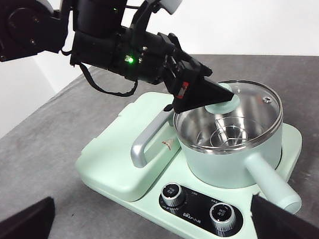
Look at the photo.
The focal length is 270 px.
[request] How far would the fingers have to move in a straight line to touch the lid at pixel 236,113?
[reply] It measures 31.2 centimetres.
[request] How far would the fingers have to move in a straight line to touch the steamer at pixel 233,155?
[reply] It measures 25.4 centimetres.
